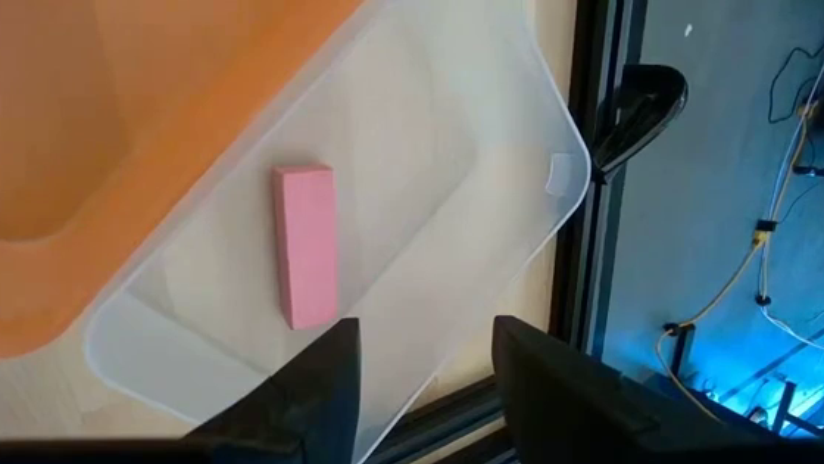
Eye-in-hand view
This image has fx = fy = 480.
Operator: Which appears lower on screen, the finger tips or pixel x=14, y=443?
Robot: Pixel x=14, y=443.
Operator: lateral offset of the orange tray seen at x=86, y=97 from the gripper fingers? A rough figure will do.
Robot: 12 centimetres to the left.
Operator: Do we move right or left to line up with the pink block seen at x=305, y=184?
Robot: Left.
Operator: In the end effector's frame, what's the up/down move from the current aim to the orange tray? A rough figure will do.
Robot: 5 centimetres up.
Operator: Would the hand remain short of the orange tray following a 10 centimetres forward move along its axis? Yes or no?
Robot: No.
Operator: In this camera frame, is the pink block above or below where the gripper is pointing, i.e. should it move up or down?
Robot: Up.
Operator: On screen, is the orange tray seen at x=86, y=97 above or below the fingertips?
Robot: Above.
